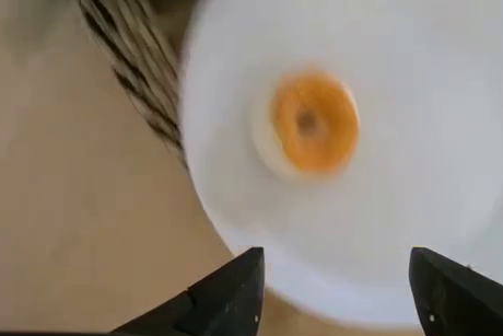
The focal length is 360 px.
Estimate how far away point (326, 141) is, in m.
0.150
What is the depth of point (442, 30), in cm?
17.1
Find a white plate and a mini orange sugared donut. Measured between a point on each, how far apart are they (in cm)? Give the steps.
White plate: at (479, 77), depth ≈ 17.8 cm
Mini orange sugared donut: at (308, 147), depth ≈ 14.8 cm
Offset in the image plane ≈ 9.7 cm
Depth offset = 17.8 - 14.8 = 3.0 cm
Straight-line distance = √(offset in the image plane² + depth offset²) = √(9.7² + 3.0²) = 10.2 cm
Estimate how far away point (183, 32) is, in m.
0.164
